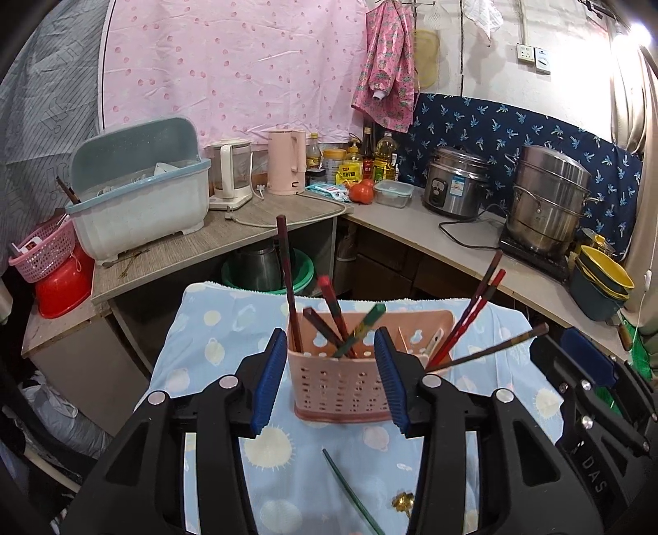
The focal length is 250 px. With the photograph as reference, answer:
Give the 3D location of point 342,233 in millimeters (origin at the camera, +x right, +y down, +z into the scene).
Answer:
(51, -133, 995)

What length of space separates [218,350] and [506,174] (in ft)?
3.992

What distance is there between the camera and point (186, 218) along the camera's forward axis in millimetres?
572

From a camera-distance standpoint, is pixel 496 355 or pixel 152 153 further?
pixel 152 153

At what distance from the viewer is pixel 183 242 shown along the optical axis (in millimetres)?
568

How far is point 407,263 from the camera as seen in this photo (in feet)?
2.857

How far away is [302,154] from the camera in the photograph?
0.833m

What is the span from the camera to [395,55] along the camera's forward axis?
84.3 centimetres

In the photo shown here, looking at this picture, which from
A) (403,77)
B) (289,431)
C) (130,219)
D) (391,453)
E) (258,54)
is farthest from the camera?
(403,77)

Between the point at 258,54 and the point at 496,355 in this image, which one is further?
the point at 258,54

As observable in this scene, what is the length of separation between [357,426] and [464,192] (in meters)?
0.853

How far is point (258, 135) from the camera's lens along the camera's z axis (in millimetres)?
863

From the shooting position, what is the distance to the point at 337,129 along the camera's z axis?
113.9 centimetres

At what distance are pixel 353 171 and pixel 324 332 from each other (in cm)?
93.4

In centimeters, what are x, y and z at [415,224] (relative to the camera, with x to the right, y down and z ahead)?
(29.0, -14.6, 81.6)

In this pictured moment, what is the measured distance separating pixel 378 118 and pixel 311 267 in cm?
83.1

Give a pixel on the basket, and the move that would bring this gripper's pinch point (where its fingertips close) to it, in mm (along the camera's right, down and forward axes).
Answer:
(339, 389), offset (11, 95, 119)

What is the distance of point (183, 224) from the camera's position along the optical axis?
57.9cm
